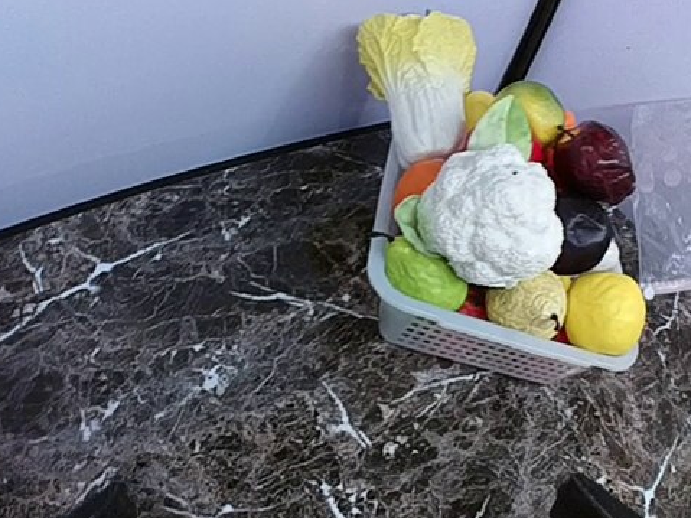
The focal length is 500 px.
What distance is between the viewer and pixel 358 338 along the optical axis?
466 millimetres

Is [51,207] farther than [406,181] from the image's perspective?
Yes

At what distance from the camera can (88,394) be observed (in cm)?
36.0

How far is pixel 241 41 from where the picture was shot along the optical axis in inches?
19.65

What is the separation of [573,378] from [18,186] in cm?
63.1

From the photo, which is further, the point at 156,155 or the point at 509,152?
the point at 156,155

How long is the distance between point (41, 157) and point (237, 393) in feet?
1.025

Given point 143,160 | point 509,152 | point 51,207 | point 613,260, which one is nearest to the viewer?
point 509,152

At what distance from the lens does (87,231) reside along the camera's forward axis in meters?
0.468

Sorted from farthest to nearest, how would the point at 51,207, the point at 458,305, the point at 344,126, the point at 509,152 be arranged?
the point at 344,126, the point at 51,207, the point at 458,305, the point at 509,152

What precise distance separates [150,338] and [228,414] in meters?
0.099

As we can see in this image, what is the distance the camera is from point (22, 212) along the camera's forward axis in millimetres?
462

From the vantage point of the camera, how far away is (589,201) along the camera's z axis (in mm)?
407

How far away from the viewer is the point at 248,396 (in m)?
0.399

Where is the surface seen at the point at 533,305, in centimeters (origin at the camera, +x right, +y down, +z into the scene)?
(14.7, 3.6, 36.8)

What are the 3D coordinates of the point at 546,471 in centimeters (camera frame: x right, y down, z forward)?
(18.8, 19.9, 40.9)

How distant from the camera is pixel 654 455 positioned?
443mm

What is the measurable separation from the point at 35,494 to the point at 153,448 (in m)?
0.104

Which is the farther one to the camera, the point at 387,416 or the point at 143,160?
the point at 143,160

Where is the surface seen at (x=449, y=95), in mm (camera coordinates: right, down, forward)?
(103, -160, 464)

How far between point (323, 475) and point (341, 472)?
0.014 metres

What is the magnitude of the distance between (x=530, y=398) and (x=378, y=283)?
0.715 ft

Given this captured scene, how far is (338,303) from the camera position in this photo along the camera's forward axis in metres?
0.488
